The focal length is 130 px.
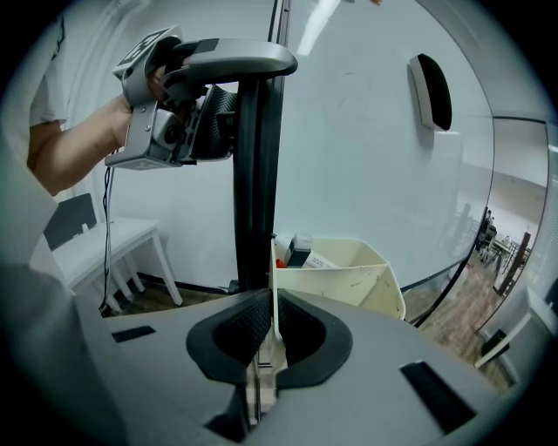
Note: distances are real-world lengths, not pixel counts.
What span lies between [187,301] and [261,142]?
55.45 inches

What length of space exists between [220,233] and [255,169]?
80.4cm

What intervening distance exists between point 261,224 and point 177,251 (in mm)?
1107

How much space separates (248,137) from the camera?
10.2 centimetres

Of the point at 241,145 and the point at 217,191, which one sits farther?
the point at 217,191

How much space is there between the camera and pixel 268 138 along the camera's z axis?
10.4 cm

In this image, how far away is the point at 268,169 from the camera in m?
0.111

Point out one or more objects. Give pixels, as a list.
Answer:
- tray [367,281]

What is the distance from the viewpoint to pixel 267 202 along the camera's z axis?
117mm

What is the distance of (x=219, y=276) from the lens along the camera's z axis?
97.7 centimetres

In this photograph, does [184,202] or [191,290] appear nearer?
[184,202]

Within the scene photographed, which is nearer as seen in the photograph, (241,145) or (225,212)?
(241,145)

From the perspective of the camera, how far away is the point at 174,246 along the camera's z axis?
857mm

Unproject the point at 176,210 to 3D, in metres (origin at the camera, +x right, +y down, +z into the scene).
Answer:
(-0.682, -0.088, 0.745)

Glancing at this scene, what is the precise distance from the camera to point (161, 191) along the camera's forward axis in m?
0.687

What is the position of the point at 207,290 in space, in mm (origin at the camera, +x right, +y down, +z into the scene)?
(-648, 611, 1039)

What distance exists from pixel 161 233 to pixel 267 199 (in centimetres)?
113.1

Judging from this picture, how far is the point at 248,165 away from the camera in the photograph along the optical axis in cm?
10.8
